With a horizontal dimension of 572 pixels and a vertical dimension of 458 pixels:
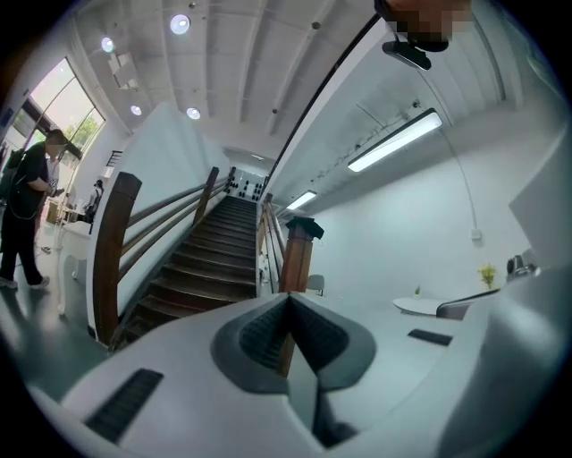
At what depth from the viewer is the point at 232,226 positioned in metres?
2.885

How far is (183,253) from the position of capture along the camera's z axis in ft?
5.256

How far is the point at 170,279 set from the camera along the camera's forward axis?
1.215 m

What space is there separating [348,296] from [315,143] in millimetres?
2263

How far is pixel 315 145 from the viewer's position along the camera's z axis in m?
1.560

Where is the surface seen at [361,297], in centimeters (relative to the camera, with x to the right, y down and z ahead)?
(107.5, 97.2, 165.2)

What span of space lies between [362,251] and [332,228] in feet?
3.226

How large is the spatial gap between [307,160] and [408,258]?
80.23 inches

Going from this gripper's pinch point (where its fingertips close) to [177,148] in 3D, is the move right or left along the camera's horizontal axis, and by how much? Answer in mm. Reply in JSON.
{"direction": "left", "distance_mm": 1279}

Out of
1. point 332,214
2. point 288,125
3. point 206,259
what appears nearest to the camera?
point 206,259

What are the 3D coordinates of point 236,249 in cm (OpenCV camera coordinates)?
(-85.9, 34.8, 225.0)

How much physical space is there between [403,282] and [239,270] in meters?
2.069

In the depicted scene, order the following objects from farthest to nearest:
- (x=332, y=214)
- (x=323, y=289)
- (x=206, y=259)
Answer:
(x=332, y=214) → (x=323, y=289) → (x=206, y=259)

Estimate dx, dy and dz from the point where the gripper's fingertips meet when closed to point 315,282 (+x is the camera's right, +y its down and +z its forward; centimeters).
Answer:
(52.3, 88.6, 215.0)

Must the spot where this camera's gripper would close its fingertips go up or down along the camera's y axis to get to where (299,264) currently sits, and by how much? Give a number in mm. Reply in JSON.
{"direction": "down", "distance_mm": 195}

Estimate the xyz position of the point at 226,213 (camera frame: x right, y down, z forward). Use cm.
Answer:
(-158.1, -42.2, 341.1)

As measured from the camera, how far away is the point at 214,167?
2740mm

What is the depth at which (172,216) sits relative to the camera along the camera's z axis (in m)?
1.503

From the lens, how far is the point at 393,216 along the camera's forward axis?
148.9 centimetres

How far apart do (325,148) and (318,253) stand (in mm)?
2165

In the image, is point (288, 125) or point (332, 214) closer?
point (332, 214)

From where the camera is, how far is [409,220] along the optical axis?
1263mm

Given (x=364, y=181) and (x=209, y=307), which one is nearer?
(x=209, y=307)

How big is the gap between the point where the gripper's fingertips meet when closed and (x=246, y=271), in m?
1.878

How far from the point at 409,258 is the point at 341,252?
3.917 feet

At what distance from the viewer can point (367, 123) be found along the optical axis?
1219 millimetres
